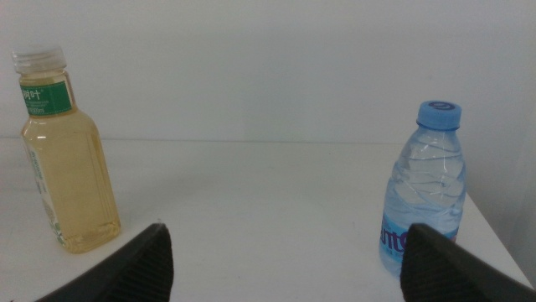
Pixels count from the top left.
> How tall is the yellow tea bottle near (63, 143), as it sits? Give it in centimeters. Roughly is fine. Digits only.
20
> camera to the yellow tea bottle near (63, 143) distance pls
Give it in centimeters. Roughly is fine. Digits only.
34
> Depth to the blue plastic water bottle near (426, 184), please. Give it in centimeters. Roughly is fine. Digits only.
30
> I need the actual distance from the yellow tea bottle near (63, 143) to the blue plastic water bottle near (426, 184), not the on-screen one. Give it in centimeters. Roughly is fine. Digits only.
32
